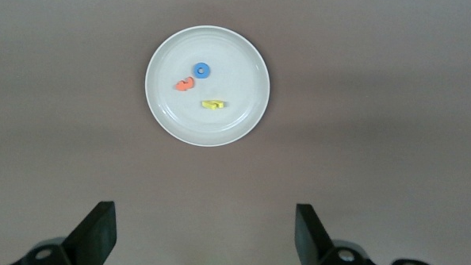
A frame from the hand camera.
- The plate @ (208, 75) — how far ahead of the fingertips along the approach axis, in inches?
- 13.7 inches
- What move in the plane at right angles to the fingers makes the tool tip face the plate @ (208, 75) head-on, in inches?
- Left by 0.8 inches, up by 2.3 inches
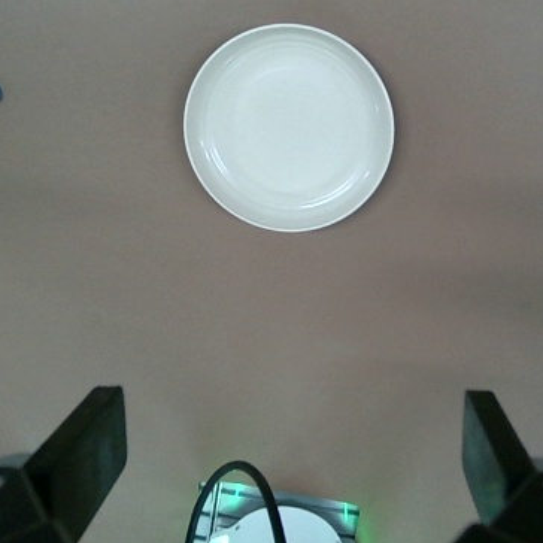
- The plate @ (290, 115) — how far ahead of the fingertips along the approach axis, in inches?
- 16.2 inches
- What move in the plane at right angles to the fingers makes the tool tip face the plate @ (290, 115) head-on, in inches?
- Left by 1.2 inches, up by 3.5 inches
